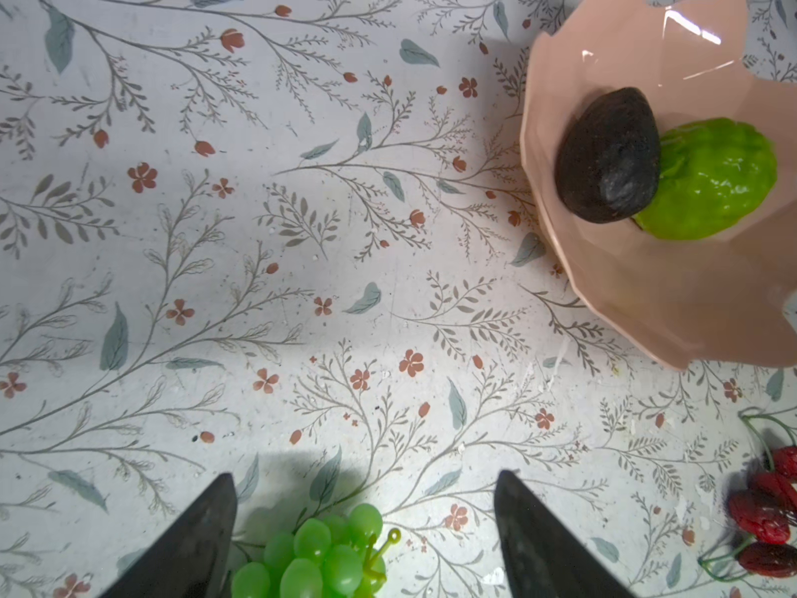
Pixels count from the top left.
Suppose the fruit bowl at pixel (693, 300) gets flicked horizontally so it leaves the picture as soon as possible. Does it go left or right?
right

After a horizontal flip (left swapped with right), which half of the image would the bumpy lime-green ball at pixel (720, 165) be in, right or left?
left

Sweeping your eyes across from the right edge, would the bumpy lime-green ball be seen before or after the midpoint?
before

